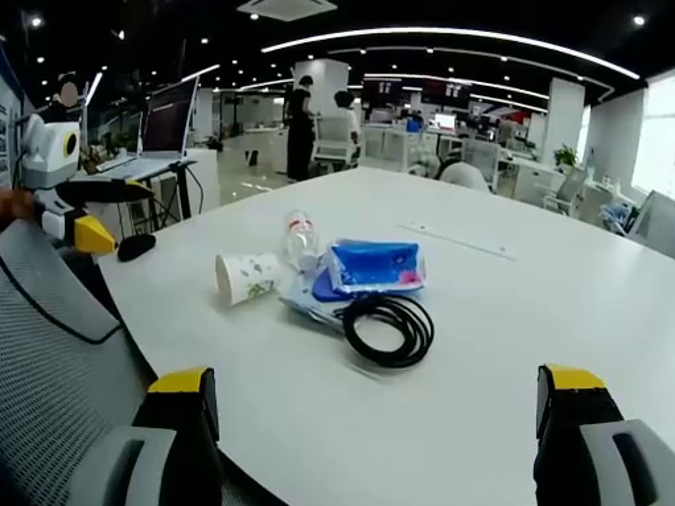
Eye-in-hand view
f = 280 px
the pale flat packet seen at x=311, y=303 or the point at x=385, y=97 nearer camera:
The pale flat packet seen at x=311, y=303
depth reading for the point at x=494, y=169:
2.61m
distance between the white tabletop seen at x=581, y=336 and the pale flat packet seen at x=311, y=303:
0.42m
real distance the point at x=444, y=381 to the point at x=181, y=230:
0.63m
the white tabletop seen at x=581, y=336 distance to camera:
0.29m
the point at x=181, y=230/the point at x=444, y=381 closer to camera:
The point at x=444, y=381
